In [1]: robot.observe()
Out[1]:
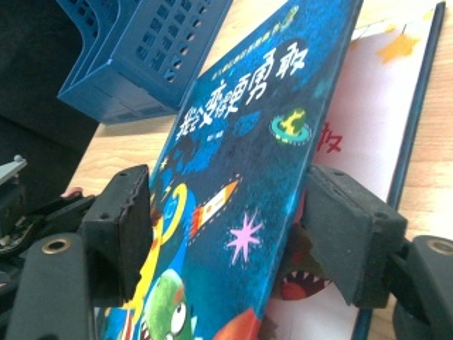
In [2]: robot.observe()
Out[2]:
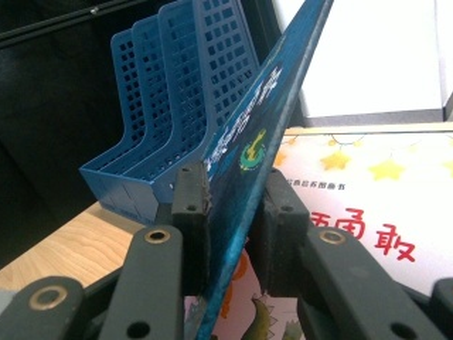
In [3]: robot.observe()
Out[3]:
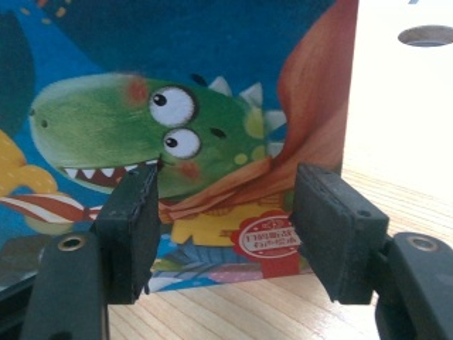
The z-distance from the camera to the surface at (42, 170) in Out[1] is 112.0 centimeters.
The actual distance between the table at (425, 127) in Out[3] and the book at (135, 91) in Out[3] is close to 20.4 centimeters.
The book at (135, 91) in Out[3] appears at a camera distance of 8.4 centimeters.
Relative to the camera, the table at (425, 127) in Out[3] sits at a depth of 21.4 centimeters.
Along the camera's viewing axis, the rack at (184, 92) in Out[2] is 48.8 centimeters out.
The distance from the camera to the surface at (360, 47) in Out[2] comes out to 160.8 centimeters.
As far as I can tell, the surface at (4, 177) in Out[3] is 9.5 centimeters from the camera.
